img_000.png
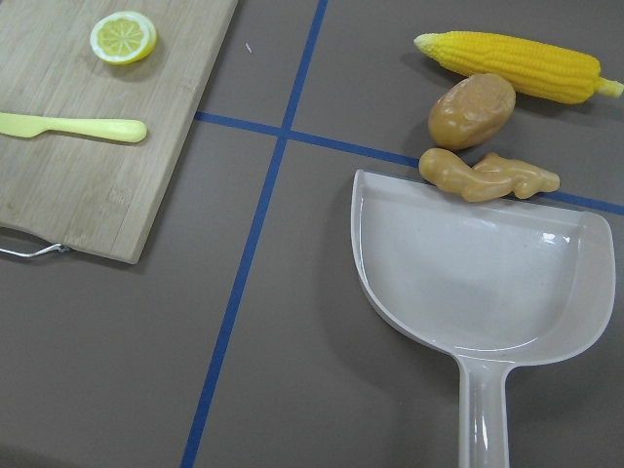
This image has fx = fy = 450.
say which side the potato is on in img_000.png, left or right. Right.
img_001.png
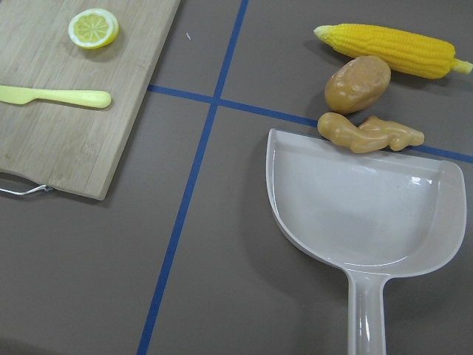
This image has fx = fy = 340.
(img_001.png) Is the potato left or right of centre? Right.
